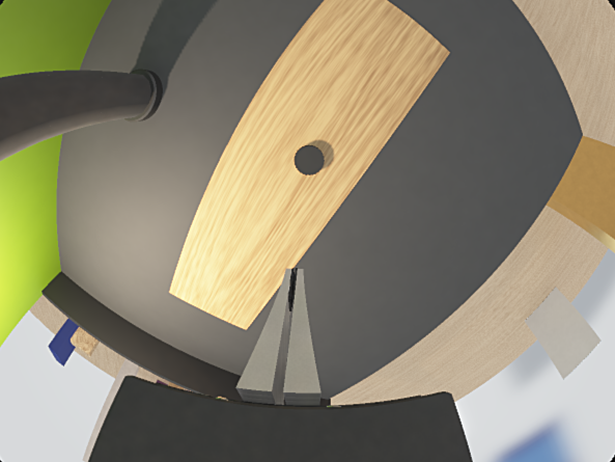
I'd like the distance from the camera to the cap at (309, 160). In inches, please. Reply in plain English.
The depth of the cap at (309, 160) is 13.2 in.
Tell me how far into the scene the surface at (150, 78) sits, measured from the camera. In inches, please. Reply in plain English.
The estimated depth of the surface at (150, 78) from the camera is 10.0 in.
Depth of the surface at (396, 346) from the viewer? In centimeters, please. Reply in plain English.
Relative to the camera, the surface at (396, 346) sits at a depth of 57.6 cm.
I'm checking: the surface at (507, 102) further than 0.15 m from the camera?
Yep
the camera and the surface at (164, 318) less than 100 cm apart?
Yep
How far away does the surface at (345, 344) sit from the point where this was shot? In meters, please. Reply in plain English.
The depth of the surface at (345, 344) is 0.557 m.
